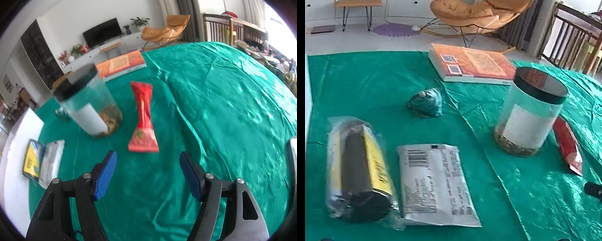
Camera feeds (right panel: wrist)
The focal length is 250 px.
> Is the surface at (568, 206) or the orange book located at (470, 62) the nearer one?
surface at (568, 206)
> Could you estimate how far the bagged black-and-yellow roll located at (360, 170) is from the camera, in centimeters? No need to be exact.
22
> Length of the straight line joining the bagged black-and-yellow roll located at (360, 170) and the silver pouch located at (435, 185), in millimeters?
88
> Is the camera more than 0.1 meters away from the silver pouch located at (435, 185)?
Yes
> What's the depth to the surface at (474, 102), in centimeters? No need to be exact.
47
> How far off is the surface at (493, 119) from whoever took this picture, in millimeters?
438
